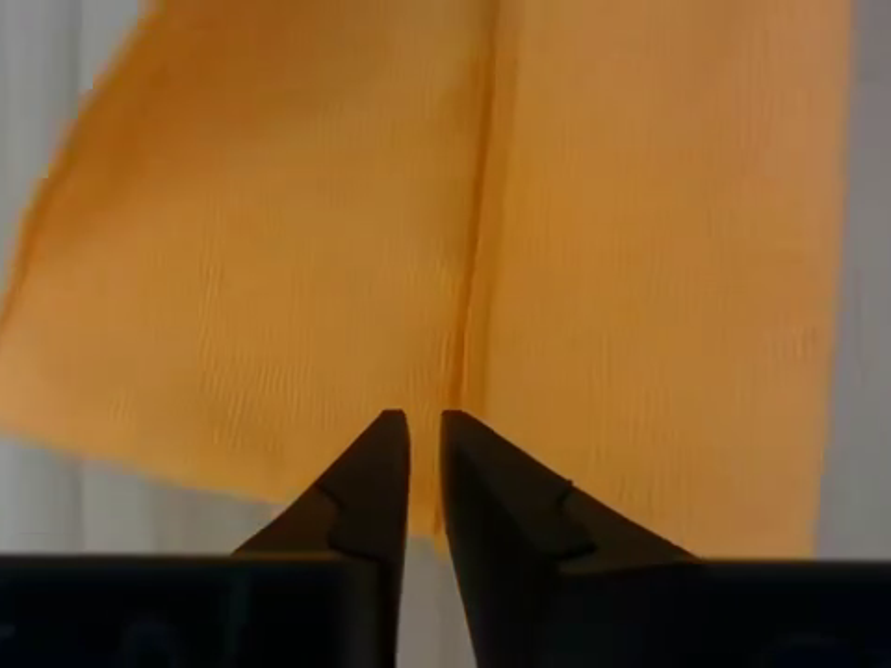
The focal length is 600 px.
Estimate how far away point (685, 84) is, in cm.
15.1
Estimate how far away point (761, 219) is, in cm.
14.8
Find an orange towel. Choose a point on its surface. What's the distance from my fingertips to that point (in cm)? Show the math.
Where the fingertips would meet: at (435, 445), depth ≈ 11.0 cm
Orange towel: at (422, 205), depth ≈ 16.2 cm
Forward = object depth - fingertip depth = 16.2 - 11.0 = 5.2 cm
Right of the fingertips ≈ 0.1 cm
Down from the fingertips ≈ -5.6 cm
Total distance = sqrt(forward^2 + right^2 + down^2) = sqrt(5.2^2 + 0.1^2 + (-5.6)^2) = 7.6 cm
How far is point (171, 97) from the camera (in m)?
0.174
